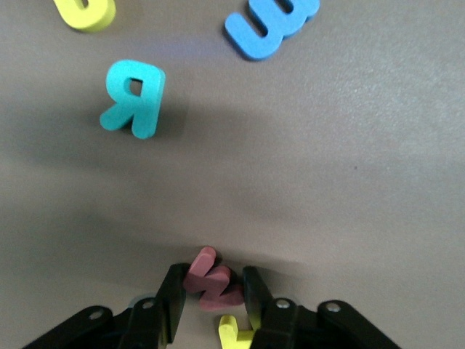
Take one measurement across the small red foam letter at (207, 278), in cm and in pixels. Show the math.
Actual size ≈ 3.0 cm
Opposite edges: (193, 261), (230, 306)
Size in the image = √((230 − 193)² + (306 − 261)²) = 58 px
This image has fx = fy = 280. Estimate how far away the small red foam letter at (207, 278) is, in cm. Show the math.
Depth = focal length × actual size / size in the image = 280 × 3.0 / 58 = 14.5 cm
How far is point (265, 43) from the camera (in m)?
0.121
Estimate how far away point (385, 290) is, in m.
0.149
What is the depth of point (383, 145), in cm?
13.4
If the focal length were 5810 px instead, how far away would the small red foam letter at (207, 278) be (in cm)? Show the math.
Depth = focal length × actual size / size in the image = 5810 × 3.0 / 58 = 300.5 cm
